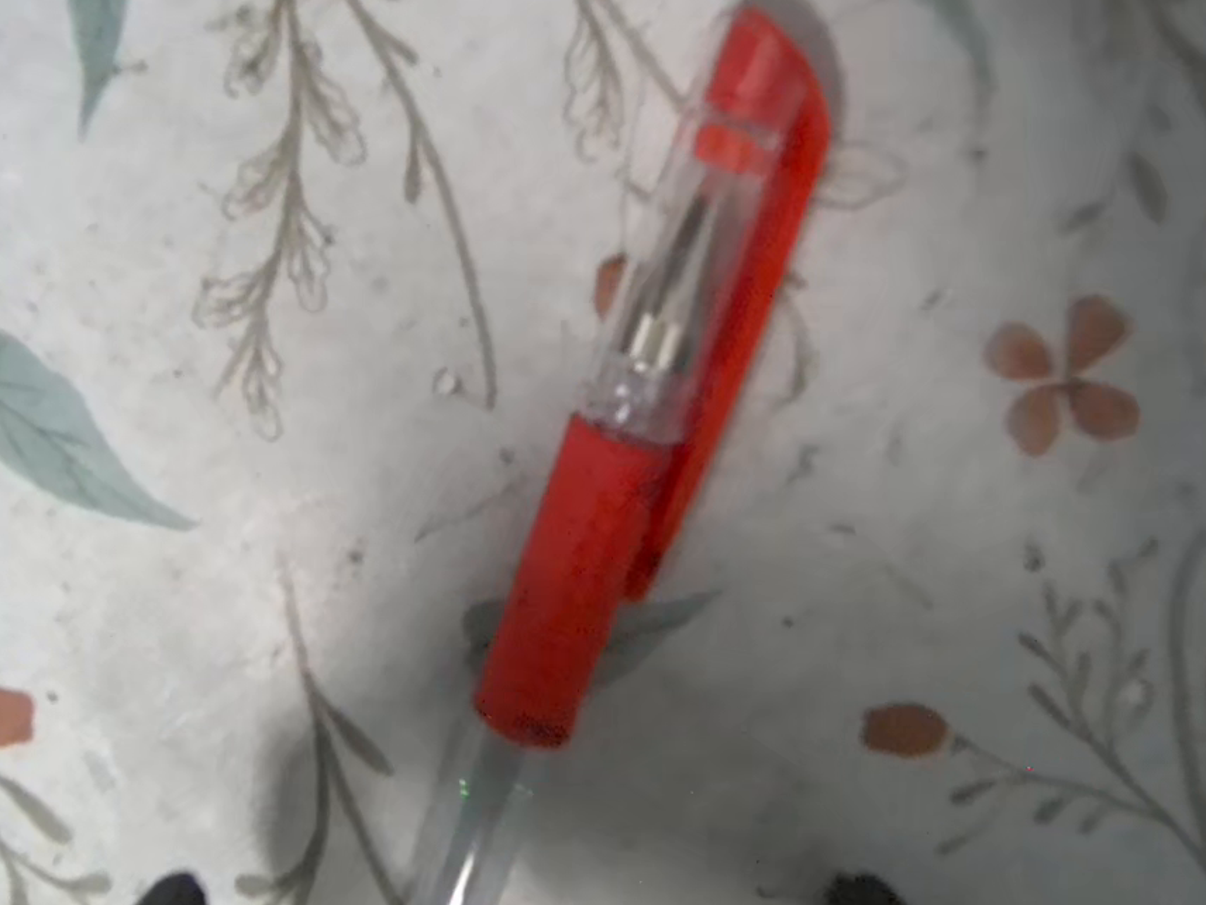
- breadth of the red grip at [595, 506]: 10 mm
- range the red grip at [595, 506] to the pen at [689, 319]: 18 mm
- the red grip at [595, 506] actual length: 30 mm
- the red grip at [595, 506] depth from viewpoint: 88 mm
